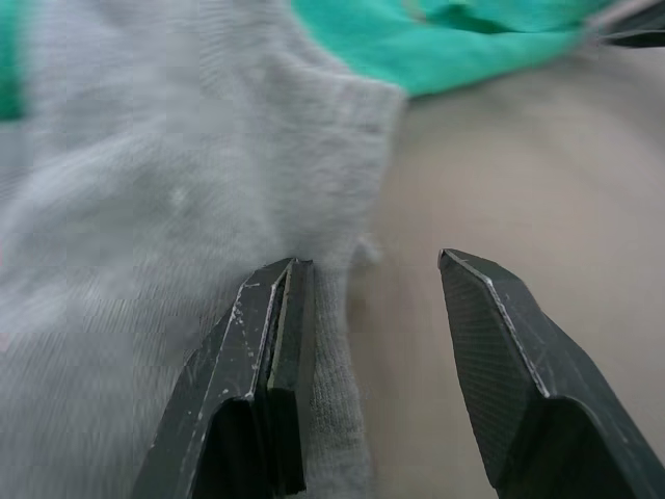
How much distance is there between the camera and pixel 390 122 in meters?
0.111

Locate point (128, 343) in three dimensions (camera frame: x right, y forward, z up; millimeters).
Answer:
(-37, 75, -17)

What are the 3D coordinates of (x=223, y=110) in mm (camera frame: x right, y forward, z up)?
(-27, 103, 35)

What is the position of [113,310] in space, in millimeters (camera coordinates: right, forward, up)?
(-41, 76, -12)

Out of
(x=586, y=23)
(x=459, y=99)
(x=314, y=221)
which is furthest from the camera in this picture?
(x=586, y=23)

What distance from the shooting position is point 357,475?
85mm

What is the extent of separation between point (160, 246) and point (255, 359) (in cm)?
3.6

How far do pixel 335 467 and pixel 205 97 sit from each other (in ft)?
0.300

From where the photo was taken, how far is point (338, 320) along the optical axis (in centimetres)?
9.8

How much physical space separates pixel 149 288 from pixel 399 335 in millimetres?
57

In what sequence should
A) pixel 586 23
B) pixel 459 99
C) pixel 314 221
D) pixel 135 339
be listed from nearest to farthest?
pixel 135 339 < pixel 314 221 < pixel 459 99 < pixel 586 23

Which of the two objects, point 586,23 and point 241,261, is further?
point 586,23

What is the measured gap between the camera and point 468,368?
8.1 centimetres

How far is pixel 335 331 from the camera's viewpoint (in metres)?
0.097

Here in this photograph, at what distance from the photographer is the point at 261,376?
0.061 meters

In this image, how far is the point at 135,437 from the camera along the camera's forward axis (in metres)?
0.070

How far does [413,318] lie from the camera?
0.102 meters

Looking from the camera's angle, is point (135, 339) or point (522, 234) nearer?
point (135, 339)

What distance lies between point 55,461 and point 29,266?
0.036 metres

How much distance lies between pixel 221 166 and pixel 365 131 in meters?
0.038

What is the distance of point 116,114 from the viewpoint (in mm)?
93

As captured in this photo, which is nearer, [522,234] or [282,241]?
[282,241]

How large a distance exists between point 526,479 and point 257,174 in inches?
3.25
